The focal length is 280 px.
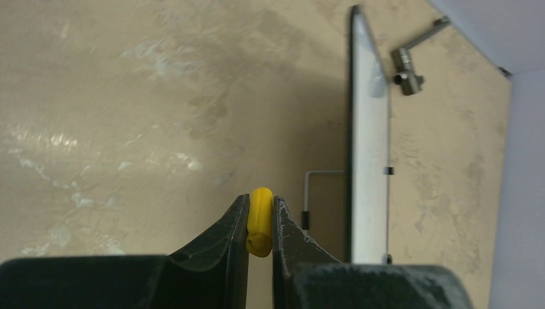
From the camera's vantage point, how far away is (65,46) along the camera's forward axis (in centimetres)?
25.8

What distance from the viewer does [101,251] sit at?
0.893 feet

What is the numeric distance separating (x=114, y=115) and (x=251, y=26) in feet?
0.660

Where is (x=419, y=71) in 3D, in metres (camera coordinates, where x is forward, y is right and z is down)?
(0.553, 0.287, -0.173)

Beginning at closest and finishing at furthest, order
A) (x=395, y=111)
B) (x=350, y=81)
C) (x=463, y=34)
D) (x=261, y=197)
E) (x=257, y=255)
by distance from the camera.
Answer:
(x=257, y=255), (x=261, y=197), (x=350, y=81), (x=395, y=111), (x=463, y=34)

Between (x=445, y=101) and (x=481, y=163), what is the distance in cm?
22.0

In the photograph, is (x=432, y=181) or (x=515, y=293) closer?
(x=432, y=181)

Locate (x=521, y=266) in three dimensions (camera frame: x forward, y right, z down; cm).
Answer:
(68.3, 61.1, 27.2)

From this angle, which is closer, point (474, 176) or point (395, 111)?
point (395, 111)

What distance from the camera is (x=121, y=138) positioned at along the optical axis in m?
0.282

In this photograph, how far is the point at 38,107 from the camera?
248 millimetres

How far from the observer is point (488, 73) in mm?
715

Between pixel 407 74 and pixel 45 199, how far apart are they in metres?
0.540

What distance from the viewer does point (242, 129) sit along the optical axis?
352 mm

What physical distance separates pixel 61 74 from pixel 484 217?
886mm

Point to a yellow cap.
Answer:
(260, 222)

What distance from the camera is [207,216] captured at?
32.8cm

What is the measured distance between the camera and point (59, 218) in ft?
0.837
